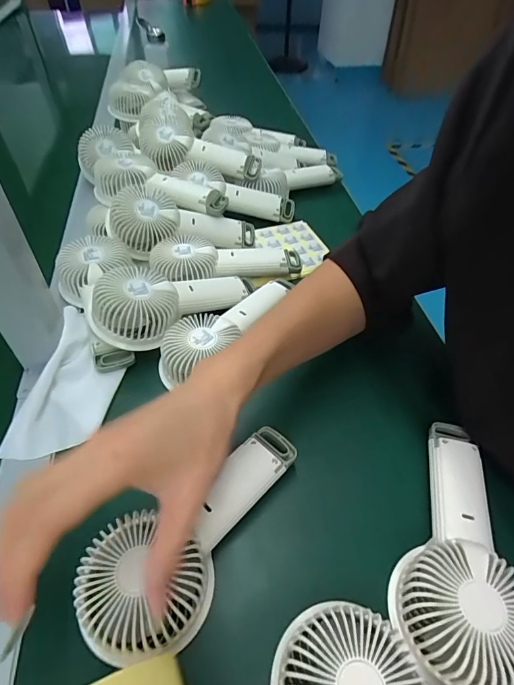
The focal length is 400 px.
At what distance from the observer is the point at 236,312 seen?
420mm

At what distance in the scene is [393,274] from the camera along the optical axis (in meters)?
0.313

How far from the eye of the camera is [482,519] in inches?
11.14

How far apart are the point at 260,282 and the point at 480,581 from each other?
0.359 m

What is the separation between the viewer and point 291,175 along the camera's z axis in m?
0.619

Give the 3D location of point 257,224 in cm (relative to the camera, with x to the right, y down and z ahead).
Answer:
(0.1, -16.8, 57.0)

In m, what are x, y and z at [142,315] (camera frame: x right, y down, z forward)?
(-0.111, -0.026, 0.384)

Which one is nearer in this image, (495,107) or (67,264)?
(495,107)

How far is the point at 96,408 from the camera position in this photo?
0.374 m

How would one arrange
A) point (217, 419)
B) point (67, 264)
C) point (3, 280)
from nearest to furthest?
point (217, 419) < point (3, 280) < point (67, 264)

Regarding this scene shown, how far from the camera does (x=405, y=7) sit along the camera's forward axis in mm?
2052

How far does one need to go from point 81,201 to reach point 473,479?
0.626 metres

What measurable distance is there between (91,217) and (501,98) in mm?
483

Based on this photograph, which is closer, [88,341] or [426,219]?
[426,219]

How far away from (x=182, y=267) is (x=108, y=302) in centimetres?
10.1

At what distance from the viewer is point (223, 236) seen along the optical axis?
0.514 metres

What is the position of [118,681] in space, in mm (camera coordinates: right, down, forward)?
(-67, 163, 190)

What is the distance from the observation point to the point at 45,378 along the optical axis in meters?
0.379

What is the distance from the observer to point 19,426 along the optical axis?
0.355 metres

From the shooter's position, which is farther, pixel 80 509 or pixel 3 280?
pixel 3 280

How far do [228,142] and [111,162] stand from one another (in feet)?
0.610

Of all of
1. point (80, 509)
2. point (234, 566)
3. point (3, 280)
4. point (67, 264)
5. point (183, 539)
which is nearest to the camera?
point (80, 509)

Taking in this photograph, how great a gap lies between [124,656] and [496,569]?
0.795ft
